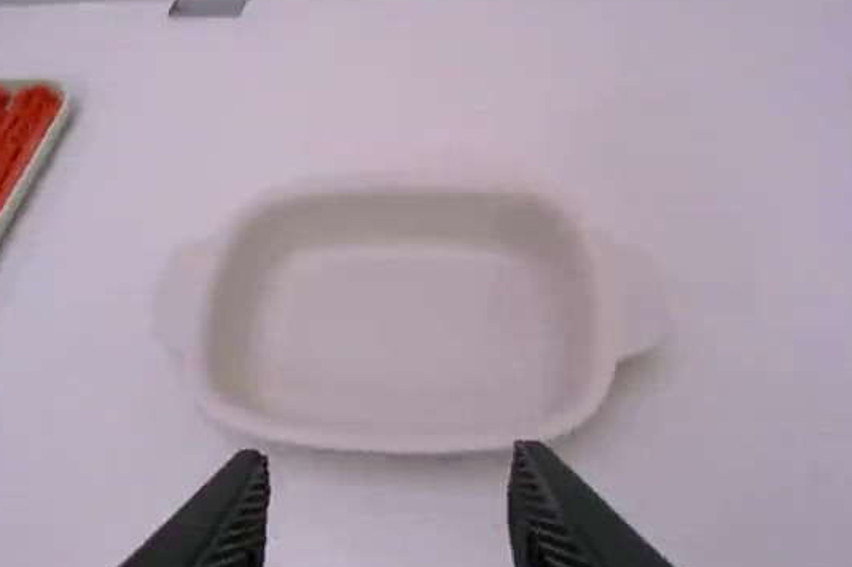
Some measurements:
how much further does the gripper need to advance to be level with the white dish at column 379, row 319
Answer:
0.21 m
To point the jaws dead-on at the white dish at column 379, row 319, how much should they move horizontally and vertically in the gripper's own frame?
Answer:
left: 0.01 m; down: 0.11 m
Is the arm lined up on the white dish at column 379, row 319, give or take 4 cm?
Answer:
no
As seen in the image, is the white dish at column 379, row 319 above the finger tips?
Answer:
yes
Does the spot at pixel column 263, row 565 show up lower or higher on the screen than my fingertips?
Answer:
lower
